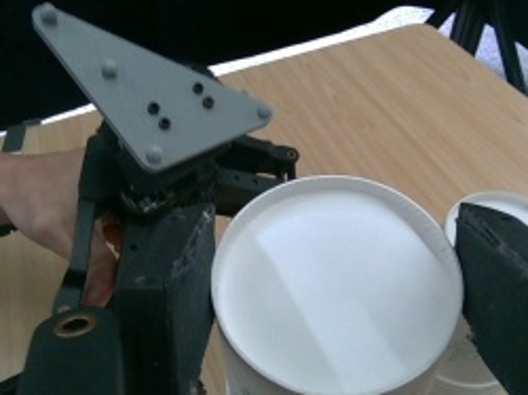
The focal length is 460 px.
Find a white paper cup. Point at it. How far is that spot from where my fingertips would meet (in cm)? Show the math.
Where the fingertips would meet: at (331, 237), depth: about 11.2 cm
White paper cup: at (336, 281), depth: about 8.9 cm
Ahead = object depth - fingertip depth = 8.9 - 11.2 = -2.3 cm
Right of the fingertips: about -0.1 cm
Down from the fingertips: about 0.7 cm
Distance = sqrt(ahead^2 + right^2 + down^2) = sqrt((-2.3)^2 + (-0.1)^2 + 0.7^2) = 2.4 cm
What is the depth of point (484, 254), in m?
0.087
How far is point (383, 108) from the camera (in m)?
0.535
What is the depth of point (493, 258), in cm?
8.4
